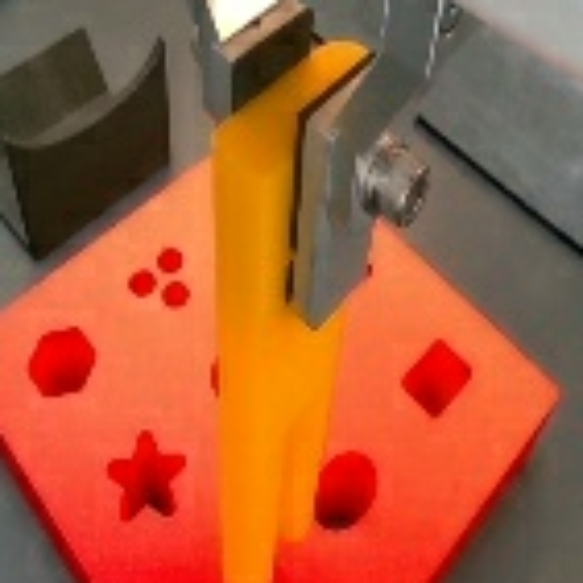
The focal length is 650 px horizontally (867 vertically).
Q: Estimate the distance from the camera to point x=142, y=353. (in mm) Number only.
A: 334
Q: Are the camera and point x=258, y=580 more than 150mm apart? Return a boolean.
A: True
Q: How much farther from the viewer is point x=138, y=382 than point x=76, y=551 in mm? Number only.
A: 49
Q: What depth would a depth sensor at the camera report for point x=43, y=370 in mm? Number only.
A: 337
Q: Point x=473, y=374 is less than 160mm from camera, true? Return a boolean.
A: False
